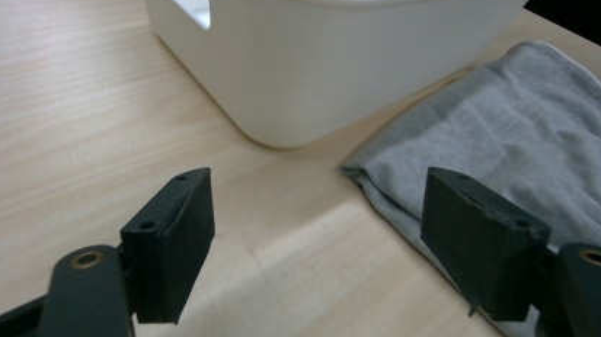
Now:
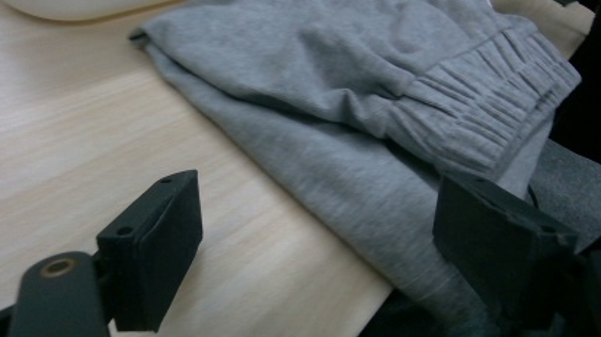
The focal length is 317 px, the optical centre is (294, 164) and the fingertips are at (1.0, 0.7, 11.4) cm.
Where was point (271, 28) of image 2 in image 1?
[457, 163]
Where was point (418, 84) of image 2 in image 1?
out of view
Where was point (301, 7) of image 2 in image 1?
[479, 140]
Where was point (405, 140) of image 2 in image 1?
out of view
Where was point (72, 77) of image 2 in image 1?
[303, 206]
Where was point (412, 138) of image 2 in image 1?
out of view
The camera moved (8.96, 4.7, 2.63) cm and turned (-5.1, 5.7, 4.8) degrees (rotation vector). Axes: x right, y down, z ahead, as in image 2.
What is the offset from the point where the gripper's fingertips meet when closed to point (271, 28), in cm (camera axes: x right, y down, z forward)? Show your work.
Match in image 1: (457, 163)
Lens distortion: small
With the camera's turn undone = (457, 163) rotated by (5.1, -5.7, -4.8) degrees = (418, 124)
Shift in x = 418 - 271 = 147 px
Pixels from centre = 418 - 294 = 124 px
Depth = (focal length * move right - pixels from centre * move ahead) / shift = (317 * 8.96 - 124 * 2.63) / 147 = (2840.32 - 326.12) / 147 = 2514.2 / 147 = 17.1 cm
Right of the camera = (x - centre x) * depth / focal length = (271 - 294) * 17.1 / 317 = -1.2 cm
Down from the camera = (y - centre y) * depth / focal length = (28 - 164) * 17.1 / 317 = -7.3 cm
From the fingertips = (right, down, depth) - fingertips = (-1.2, -7.3, 17.1) - (1.0, 0.7, 11.4) = (-2.2, -8.0, 5.7) cm
Would the fingertips close on that exact spot? no
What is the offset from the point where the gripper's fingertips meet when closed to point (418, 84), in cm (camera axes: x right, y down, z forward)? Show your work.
Match in image 1: out of view, so can't triangulate
Depth by eye: about 13.1 cm
Right of the camera = (x - centre x) * depth / focal length = (418 - 294) * 13.1 / 317 = 5.1 cm
Down from the camera = (y - centre y) * depth / focal length = (84 - 164) * 13.1 / 317 = -3.3 cm
From the fingertips = (right, down, depth) - fingertips = (5.1, -3.3, 13.1) - (1.0, 0.7, 11.4) = (4.1, -4.0, 1.7) cm
Would the fingertips close on that exact spot? no
